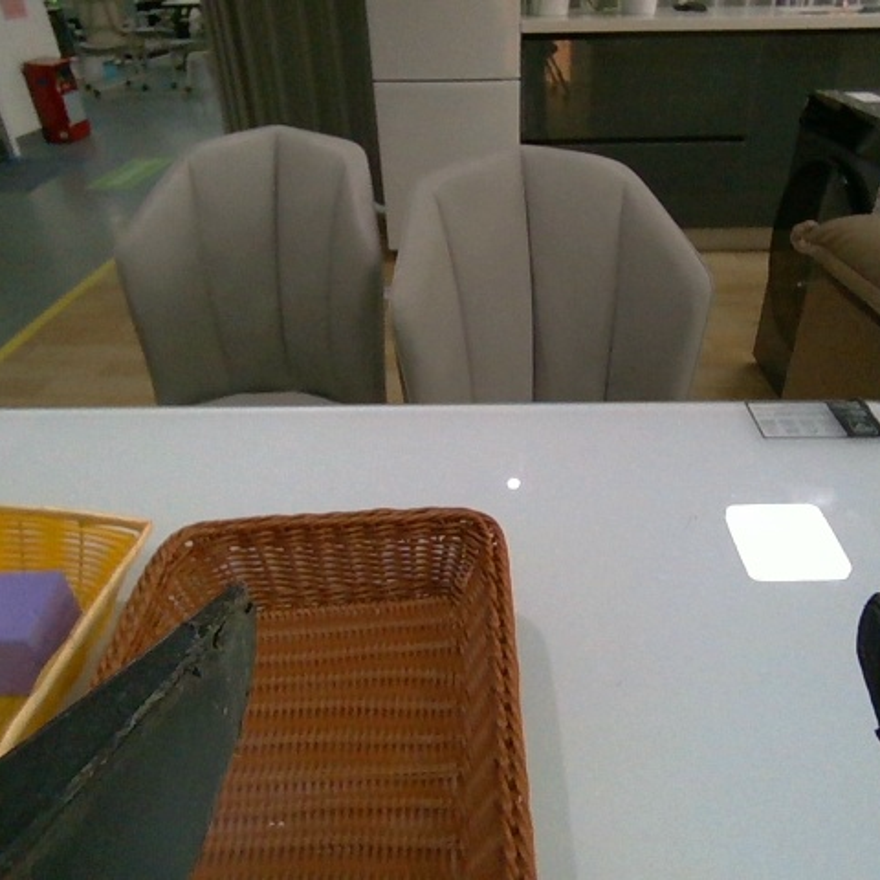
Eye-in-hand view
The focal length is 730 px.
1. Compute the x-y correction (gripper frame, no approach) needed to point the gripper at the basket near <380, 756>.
left 7.9 centimetres, down 30.7 centimetres
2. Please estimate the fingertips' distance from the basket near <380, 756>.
37.9 centimetres
